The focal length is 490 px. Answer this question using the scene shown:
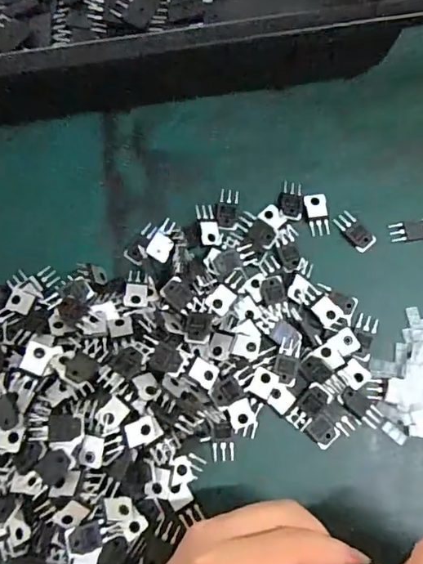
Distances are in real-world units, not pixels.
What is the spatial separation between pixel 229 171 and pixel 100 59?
134 millimetres

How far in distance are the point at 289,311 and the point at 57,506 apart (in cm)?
18.8

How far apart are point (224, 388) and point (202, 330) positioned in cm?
4.0

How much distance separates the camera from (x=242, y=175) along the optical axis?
1.217 feet

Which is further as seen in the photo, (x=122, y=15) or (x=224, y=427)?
(x=122, y=15)

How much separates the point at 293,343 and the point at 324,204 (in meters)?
0.107

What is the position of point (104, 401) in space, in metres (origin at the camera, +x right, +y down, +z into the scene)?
(-0.063, 0.071, 0.292)

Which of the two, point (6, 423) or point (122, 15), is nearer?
point (6, 423)

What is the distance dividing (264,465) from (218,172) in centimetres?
21.0

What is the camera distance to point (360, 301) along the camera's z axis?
1.129 ft

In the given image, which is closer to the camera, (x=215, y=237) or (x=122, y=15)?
(x=215, y=237)

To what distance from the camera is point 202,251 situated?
1.126 feet

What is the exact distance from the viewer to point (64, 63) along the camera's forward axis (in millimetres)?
387

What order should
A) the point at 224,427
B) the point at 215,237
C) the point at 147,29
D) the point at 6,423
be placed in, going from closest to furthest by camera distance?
the point at 6,423
the point at 224,427
the point at 215,237
the point at 147,29

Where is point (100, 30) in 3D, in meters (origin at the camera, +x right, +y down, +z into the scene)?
(-0.089, -0.201, 0.395)

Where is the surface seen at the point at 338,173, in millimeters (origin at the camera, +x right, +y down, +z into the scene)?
(96, -81, 372)

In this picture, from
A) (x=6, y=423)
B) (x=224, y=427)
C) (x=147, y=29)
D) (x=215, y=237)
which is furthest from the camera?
(x=147, y=29)

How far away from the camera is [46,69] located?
15.29 inches

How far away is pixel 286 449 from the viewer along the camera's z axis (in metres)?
0.317

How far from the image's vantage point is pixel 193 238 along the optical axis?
34.8 centimetres

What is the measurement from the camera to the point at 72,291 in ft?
1.051

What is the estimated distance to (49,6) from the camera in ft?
1.314

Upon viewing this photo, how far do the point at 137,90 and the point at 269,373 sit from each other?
0.783 ft
